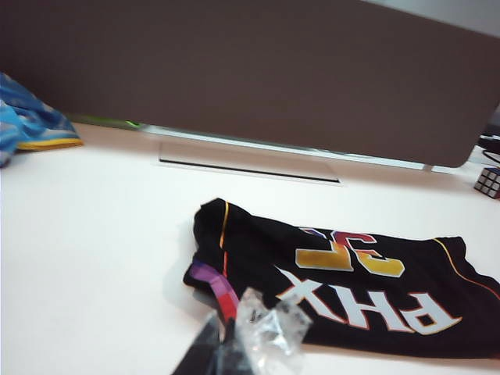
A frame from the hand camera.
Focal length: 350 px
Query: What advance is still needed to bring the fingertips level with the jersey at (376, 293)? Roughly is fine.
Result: 27cm.
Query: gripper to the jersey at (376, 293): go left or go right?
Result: Right.
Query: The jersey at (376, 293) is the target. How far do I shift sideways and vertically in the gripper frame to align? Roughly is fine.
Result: Right 16cm, then down 25cm.
